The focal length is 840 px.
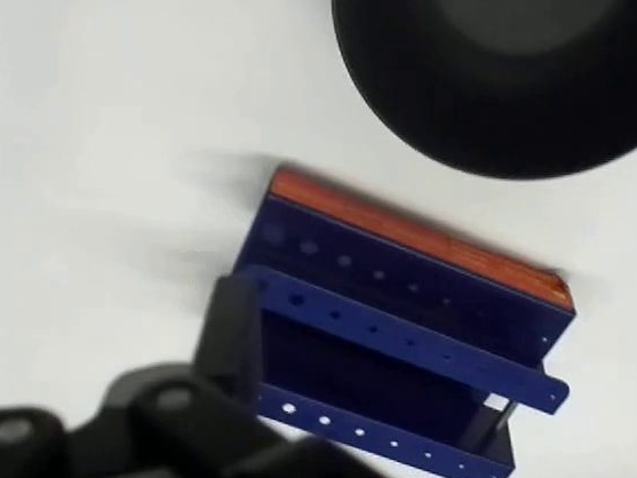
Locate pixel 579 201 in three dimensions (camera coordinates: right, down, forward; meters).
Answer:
(0.148, -0.021, 0.468)

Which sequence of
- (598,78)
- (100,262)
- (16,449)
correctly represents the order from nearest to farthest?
1. (16,449)
2. (598,78)
3. (100,262)

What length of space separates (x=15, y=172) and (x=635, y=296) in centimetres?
37.2

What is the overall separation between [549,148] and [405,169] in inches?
3.50

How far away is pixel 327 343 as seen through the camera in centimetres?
49.5

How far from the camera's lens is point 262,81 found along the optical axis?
451mm

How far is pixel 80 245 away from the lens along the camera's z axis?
51.7 cm

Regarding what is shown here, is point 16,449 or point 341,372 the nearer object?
point 16,449

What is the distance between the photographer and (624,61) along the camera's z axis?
400mm

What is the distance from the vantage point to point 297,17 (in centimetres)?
43.4

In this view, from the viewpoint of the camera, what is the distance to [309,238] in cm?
45.7

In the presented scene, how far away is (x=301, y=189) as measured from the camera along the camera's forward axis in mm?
463

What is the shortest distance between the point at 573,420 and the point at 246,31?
33.2cm

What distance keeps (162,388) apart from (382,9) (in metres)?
0.31

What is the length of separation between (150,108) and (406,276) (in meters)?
0.17

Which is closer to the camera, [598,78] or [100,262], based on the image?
[598,78]

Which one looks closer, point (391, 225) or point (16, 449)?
point (16, 449)

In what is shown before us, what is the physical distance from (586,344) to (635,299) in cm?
4.4

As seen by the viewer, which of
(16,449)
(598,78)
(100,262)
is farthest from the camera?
(100,262)

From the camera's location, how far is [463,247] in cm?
47.9

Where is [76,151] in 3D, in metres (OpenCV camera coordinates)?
(-0.135, -0.048, 0.482)

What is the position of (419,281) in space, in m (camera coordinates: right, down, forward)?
(0.057, 0.024, 0.465)

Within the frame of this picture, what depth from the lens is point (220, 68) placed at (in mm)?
450
